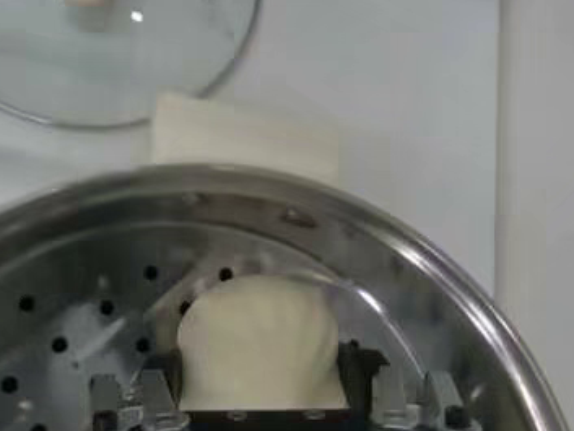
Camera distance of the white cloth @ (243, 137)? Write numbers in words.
Two hundred ten millimetres
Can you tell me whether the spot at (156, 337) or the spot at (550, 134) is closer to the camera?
The spot at (156, 337)
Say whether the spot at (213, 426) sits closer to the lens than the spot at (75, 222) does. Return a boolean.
True
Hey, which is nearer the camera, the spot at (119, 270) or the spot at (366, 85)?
The spot at (119, 270)
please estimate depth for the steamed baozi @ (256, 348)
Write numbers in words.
Two hundred twenty-three millimetres
